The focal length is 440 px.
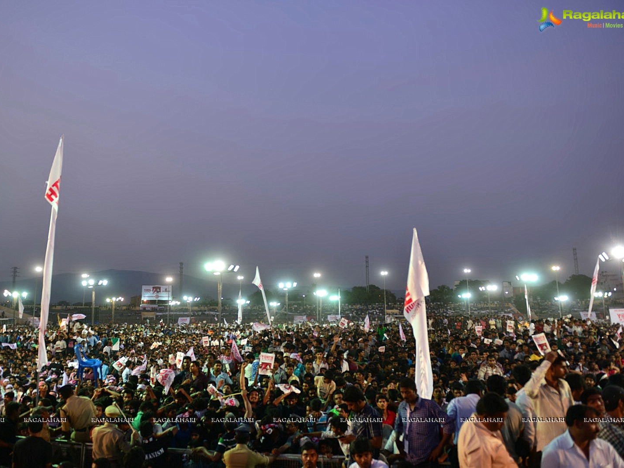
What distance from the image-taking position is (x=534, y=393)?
5342 mm

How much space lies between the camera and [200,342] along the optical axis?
75.9 ft

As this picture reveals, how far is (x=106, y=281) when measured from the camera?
155 feet

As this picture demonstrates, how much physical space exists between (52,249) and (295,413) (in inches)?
228

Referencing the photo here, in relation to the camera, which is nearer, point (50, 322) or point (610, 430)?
point (610, 430)

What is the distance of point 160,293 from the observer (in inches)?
2597

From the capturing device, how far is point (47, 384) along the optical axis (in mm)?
12075

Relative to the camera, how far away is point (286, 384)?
31.3 ft

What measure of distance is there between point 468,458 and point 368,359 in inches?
482

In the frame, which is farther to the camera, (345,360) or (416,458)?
(345,360)

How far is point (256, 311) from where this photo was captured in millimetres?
73453

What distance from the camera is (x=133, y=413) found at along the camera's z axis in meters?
7.41

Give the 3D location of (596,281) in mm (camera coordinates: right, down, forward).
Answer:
(16335, 2730, 25830)

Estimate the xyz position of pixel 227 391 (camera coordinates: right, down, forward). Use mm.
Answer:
(-1819, 3378, 9329)

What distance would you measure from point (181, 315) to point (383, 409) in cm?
7123

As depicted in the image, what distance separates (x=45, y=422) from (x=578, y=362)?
46.4 ft

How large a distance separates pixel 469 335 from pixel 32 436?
2116 cm

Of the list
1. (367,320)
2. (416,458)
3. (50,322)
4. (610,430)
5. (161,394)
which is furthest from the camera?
(50,322)

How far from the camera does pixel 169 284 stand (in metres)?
69.0

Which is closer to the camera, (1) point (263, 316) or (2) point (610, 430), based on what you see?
(2) point (610, 430)

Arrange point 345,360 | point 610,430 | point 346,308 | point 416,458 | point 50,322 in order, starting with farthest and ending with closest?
1. point 346,308
2. point 50,322
3. point 345,360
4. point 416,458
5. point 610,430

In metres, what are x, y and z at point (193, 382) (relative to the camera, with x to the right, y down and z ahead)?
(-2.98, 3.72, 10.88)

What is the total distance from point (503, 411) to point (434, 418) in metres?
1.72
